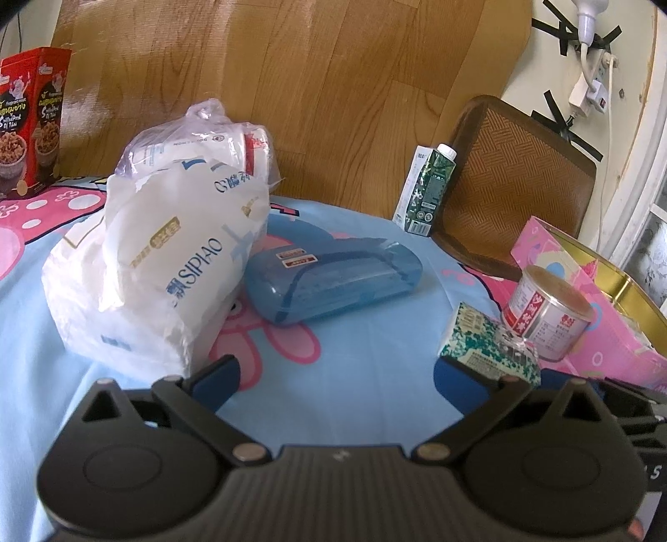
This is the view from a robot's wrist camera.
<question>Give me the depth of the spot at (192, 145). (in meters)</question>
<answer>around 0.268 m</answer>
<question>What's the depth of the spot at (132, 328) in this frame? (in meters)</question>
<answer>around 0.096 m</answer>
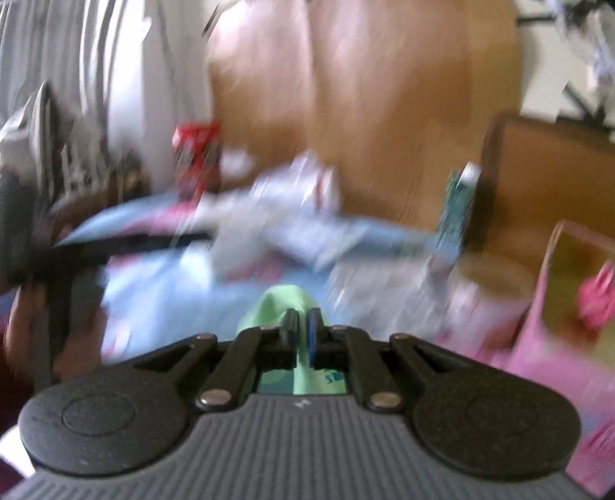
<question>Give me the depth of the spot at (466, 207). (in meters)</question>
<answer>around 0.384 m</answer>
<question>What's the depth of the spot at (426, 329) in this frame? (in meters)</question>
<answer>around 0.238 m</answer>
